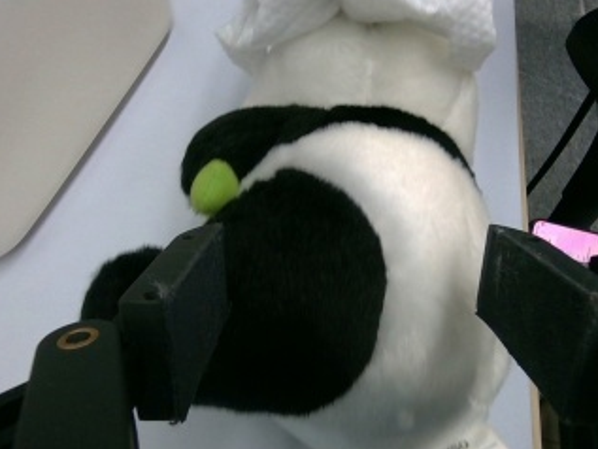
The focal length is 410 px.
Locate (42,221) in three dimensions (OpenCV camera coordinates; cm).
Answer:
(-16.4, -0.2, 26.9)

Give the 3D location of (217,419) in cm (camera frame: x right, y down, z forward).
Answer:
(-4.3, 10.4, 21.9)

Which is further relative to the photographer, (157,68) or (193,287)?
(157,68)

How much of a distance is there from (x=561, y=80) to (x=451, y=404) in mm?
1368

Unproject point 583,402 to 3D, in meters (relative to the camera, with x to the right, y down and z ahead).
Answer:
(0.049, 0.031, 0.068)

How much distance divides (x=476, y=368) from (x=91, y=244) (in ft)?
0.759

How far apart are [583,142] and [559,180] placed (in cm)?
15.9

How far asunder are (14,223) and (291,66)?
0.193 m

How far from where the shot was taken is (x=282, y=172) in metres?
0.132

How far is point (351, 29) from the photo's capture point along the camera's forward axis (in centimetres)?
15.8

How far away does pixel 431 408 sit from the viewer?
0.125 metres

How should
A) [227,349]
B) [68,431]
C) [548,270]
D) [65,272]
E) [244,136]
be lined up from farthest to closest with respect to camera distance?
[65,272], [244,136], [227,349], [548,270], [68,431]

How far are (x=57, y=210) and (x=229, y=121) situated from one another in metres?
0.186

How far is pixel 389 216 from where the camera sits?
0.122 meters

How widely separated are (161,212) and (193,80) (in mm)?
111

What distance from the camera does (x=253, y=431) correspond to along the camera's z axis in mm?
216

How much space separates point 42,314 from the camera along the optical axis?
0.245m

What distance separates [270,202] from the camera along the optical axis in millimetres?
128

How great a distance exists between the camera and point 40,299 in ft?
0.814

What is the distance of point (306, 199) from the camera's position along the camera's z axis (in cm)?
12.6

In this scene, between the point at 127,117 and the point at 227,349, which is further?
the point at 127,117

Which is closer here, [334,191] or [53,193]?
[334,191]

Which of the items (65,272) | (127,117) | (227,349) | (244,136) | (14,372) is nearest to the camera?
(227,349)
